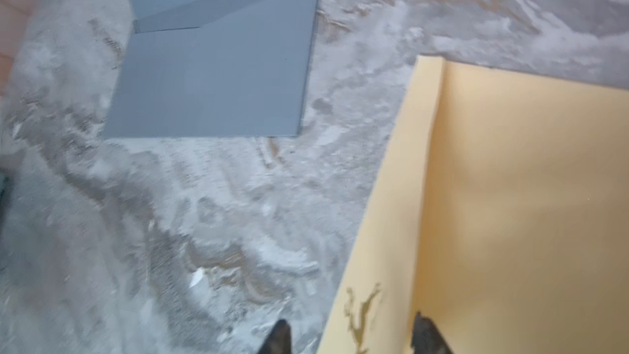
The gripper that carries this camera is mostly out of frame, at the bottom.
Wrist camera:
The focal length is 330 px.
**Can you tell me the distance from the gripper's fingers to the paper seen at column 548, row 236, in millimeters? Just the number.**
75

